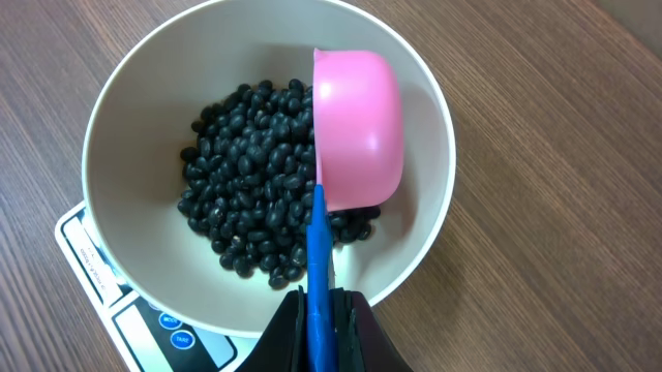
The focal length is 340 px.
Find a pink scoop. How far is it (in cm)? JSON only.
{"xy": [357, 106], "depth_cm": 12.5}
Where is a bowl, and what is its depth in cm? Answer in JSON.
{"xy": [233, 42], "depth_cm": 19.1}
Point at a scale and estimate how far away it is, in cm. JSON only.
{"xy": [161, 345], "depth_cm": 20.4}
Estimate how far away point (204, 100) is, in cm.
20.6
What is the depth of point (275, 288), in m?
0.18
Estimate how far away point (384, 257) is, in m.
0.17
